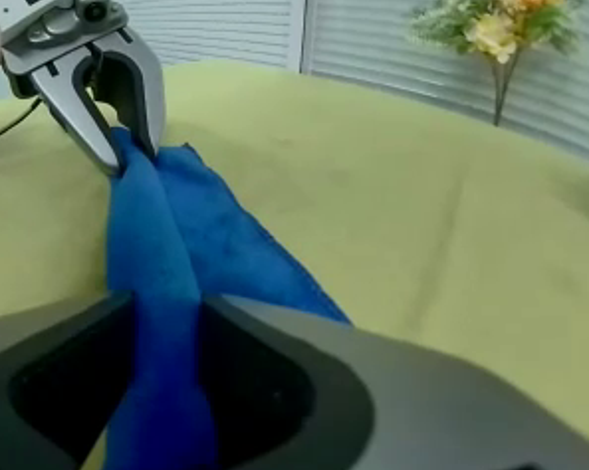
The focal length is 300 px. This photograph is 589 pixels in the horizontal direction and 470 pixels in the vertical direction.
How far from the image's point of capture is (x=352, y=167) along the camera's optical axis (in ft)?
0.930

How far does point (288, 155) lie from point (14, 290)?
0.242 m

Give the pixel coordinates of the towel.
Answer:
[161, 292]

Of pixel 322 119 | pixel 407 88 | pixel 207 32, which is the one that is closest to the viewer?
pixel 322 119

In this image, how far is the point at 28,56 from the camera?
0.121 metres

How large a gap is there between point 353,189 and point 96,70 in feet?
0.751

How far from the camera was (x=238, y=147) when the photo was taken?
0.924 ft

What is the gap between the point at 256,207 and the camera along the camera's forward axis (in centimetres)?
21.4

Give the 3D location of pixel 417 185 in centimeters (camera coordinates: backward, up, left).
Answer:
(-27.5, 3.8, -10.8)

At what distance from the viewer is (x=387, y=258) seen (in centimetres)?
19.7

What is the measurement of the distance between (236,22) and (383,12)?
34.0 centimetres

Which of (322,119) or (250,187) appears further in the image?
(322,119)

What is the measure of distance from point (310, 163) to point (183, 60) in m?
0.704

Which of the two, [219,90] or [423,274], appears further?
[219,90]

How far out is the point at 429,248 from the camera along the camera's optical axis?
0.692ft

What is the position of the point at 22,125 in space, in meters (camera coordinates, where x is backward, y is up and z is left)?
(-0.243, 0.118, 0.320)

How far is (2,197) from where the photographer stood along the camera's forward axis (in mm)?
154

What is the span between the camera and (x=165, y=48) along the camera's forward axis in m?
0.740
